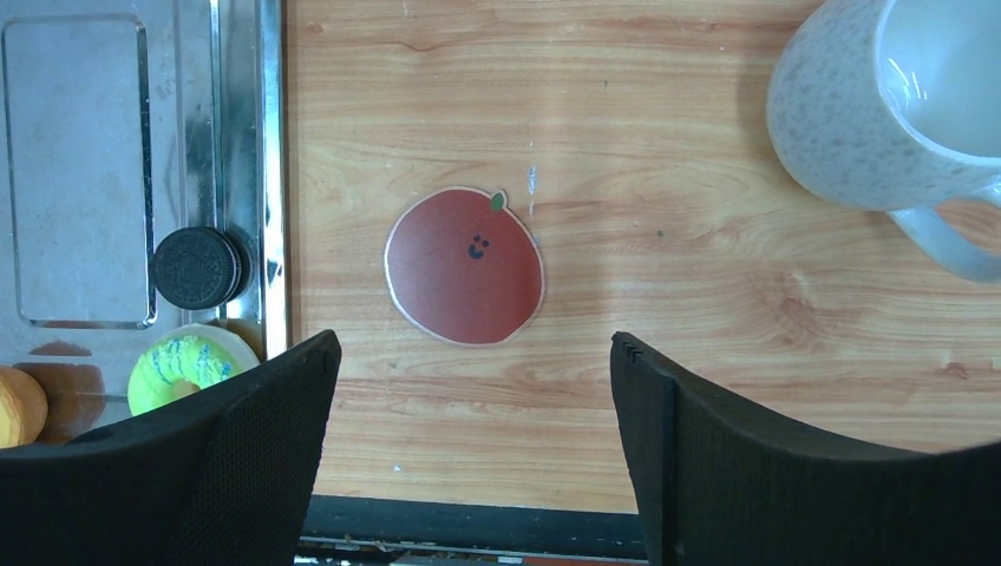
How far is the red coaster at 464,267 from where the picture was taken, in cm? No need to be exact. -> 27 cm
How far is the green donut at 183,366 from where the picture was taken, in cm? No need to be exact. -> 26 cm
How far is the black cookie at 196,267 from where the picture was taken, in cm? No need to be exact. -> 27 cm
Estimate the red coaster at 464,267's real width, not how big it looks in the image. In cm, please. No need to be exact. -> 8 cm
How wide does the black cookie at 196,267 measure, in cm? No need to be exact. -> 5 cm
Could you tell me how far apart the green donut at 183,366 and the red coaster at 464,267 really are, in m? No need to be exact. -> 0.15 m
